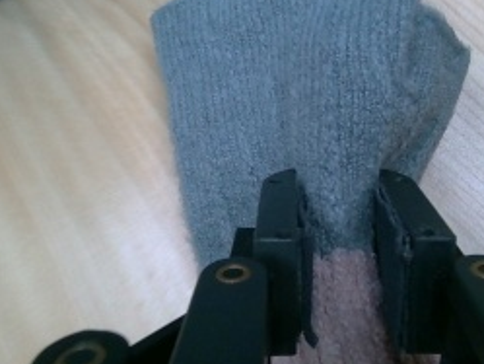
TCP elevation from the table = 3.5 cm
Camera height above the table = 14.7 cm
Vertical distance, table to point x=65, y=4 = 0.0 cm
